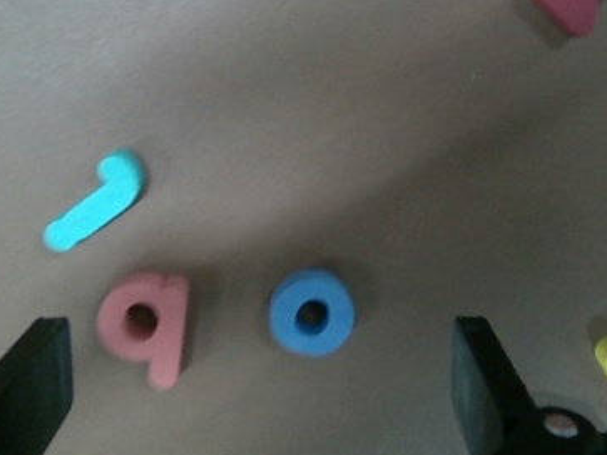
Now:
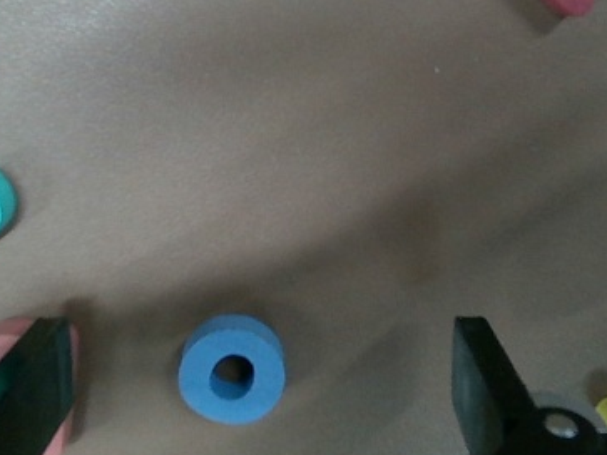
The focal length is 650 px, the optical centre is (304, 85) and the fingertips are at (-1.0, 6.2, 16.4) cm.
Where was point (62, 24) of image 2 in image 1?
[172, 36]
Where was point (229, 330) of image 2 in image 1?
[309, 280]
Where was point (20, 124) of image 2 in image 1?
[149, 116]
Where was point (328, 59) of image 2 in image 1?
[386, 66]
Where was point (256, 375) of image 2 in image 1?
[331, 316]
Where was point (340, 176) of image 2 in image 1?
[398, 160]
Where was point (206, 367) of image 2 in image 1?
[291, 310]
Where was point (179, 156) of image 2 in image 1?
[272, 142]
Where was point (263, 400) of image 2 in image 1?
[336, 336]
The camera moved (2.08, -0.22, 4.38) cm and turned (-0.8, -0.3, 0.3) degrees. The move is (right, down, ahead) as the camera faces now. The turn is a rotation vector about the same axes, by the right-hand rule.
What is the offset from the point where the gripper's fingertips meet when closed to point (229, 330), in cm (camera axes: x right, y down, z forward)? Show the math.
Same point in image 1: (309, 280)
Lens distortion: small
Corrected for the turn = (309, 280) rotated by (0.8, 0.3, -0.3) degrees = (313, 270)
Disparity in x = 313 - 229 = 84 px
Pixels from centre = 313 - 304 = 9 px
Depth = (focal length * move right - pixels from centre * move ahead) / disparity = (650 * 2.08 - 9 * 4.38) / 84 = (1352 - 39.42) / 84 = 1312.58 / 84 = 15.6 cm
Right of the camera = (x - centre x) * depth / focal length = (229 - 304) * 15.6 / 650 = -1.8 cm
Down from the camera = (y - centre y) * depth / focal length = (330 - 85) * 15.6 / 650 = 5.9 cm
From the fingertips = (right, down, depth) - fingertips = (-1.8, 5.9, 15.6) - (-1.0, 6.2, 16.4) = (-0.8, -0.3, -0.8) cm
Between the fingers? yes
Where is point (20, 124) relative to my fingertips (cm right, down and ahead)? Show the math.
Same point in image 1: (149, 116)
Lens distortion: small
Corrected for the turn = (149, 116) rotated by (0.8, 0.3, -0.3) degrees = (153, 108)
Disparity in x = 153 - 20 = 133 px
Pixels from centre = 153 - 304 = -151 px
Depth = (focal length * move right - pixels from centre * move ahead) / disparity = (650 * 2.08 - (-151) * 4.38) / 133 = (1352 - (-661.38)) / 133 = 2013.38 / 133 = 15.1 cm
Right of the camera = (x - centre x) * depth / focal length = (20 - 304) * 15.1 / 650 = -6.6 cm
Down from the camera = (y - centre y) * depth / focal length = (124 - 85) * 15.1 / 650 = 0.9 cm
From the fingertips = (right, down, depth) - fingertips = (-6.6, 0.9, 15.1) - (-1.0, 6.2, 16.4) = (-5.6, -5.3, -1.3) cm
Between the fingers? no
